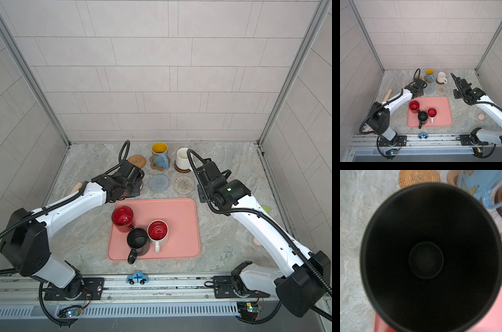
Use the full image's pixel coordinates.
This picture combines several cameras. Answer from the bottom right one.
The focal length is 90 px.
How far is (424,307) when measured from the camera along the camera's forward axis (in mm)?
82

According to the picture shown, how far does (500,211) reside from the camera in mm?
239

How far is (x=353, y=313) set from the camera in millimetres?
202

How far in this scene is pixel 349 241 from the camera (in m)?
0.225

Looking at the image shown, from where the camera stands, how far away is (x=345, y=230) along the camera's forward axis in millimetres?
228

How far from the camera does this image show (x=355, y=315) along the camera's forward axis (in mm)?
201

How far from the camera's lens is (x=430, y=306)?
8.0 cm

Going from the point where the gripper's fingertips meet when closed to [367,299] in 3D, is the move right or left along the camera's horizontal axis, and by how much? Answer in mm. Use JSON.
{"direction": "left", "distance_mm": 125}

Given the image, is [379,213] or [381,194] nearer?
[379,213]

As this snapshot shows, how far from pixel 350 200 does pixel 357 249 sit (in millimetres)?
117

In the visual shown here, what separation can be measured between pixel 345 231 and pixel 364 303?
0.537ft

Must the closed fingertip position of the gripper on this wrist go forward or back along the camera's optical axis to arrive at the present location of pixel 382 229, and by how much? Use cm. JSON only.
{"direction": "back", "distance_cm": 2.1}

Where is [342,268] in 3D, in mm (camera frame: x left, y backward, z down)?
(178, -215, 38)

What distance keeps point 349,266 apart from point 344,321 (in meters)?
0.111

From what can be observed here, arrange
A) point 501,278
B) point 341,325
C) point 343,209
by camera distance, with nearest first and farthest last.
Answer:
point 501,278, point 341,325, point 343,209

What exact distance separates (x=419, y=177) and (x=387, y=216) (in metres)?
0.240

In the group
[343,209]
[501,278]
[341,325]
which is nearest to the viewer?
[501,278]

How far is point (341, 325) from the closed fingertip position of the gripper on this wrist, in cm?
22.7

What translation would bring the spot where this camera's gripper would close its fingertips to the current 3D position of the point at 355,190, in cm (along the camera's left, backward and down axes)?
(16.5, -15.3, -19.6)

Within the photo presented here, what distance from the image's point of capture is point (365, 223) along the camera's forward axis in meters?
0.232

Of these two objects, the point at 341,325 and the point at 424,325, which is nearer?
the point at 424,325

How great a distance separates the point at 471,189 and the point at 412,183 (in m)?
0.144

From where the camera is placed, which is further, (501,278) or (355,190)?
(355,190)

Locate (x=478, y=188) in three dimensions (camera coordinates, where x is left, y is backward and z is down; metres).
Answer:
(-0.124, -0.195, -0.125)

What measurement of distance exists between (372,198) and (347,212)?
0.215ft

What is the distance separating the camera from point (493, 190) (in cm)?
25.3

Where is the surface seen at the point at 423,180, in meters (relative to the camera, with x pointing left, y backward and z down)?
(-0.007, -0.246, -0.171)
